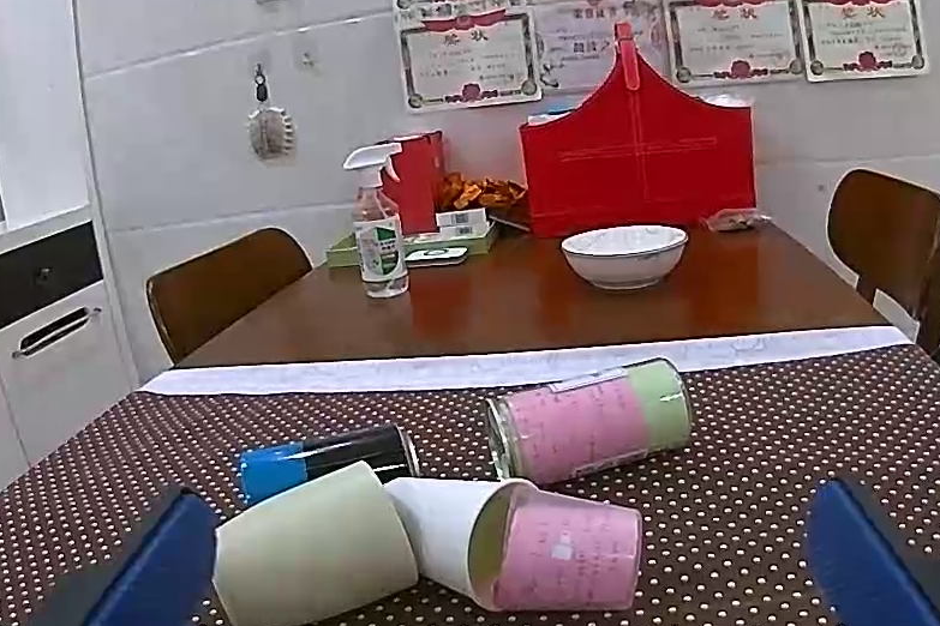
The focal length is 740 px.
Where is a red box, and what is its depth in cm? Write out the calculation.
Location: (639, 162)
Edge pixels: (519, 137), (751, 118)
Apparent size = sqrt((751 - 519)^2 + (137 - 118)^2) = 233 px
True size ≈ 41.8 cm
Depth = focal length * true size / apparent size = 740 * 41.8 / 233 = 132.8 cm
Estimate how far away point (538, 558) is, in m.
0.345
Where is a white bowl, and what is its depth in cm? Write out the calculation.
Location: (623, 254)
Edge pixels: (570, 264), (683, 252)
Apparent size = sqrt((683 - 570)^2 + (264 - 252)^2) = 114 px
True size ≈ 14.8 cm
Depth = focal length * true size / apparent size = 740 * 14.8 / 114 = 96.1 cm
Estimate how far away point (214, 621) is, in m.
0.379
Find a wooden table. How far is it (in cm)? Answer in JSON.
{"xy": [533, 312], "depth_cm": 91.2}
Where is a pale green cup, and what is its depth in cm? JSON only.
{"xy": [317, 552], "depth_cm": 36.3}
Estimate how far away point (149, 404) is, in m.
0.724
